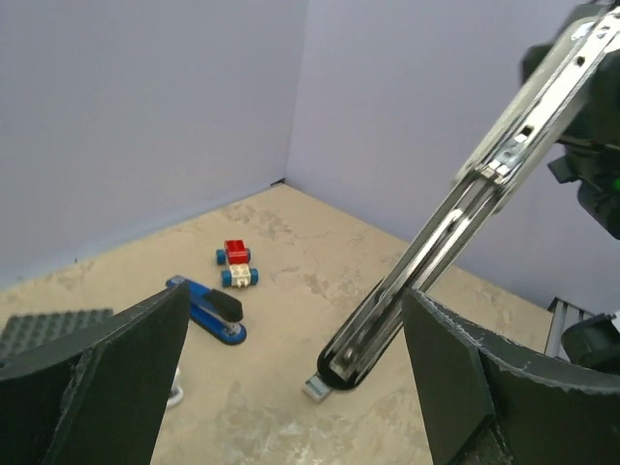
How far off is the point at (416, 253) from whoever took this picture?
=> Around 20.0 cm.
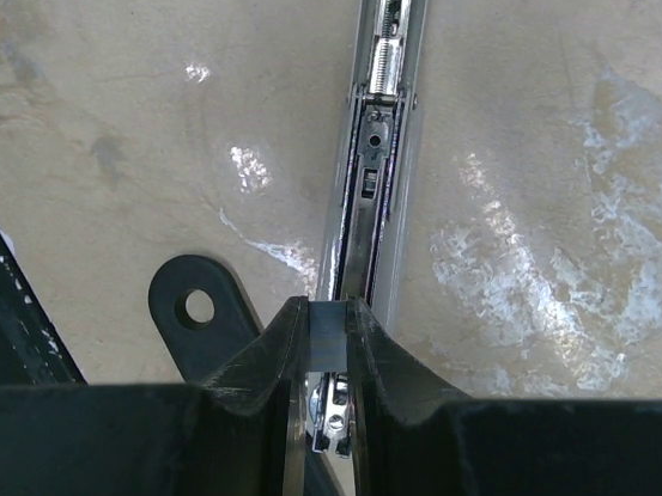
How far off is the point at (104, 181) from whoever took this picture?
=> Around 21.6 cm.
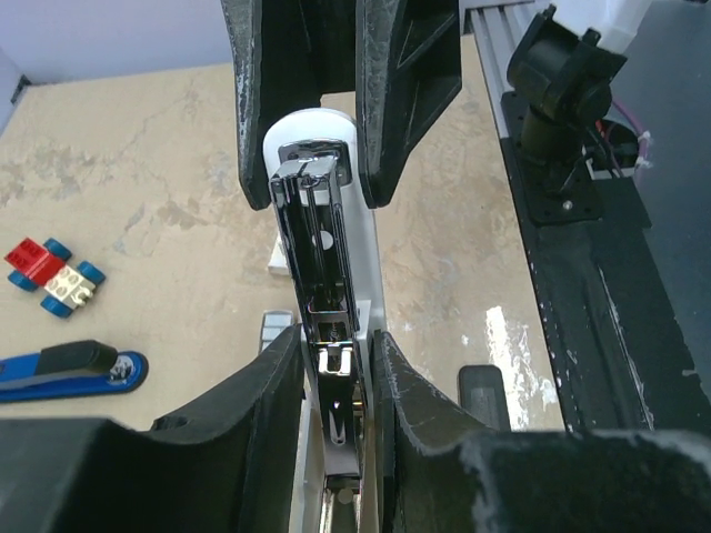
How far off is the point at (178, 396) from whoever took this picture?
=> Around 40.2 cm.
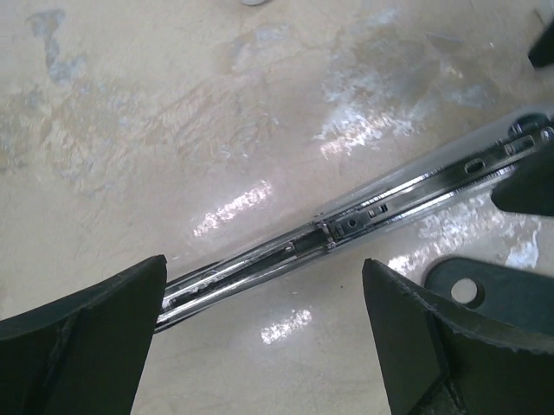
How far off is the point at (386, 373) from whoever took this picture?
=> Around 11.5 cm.
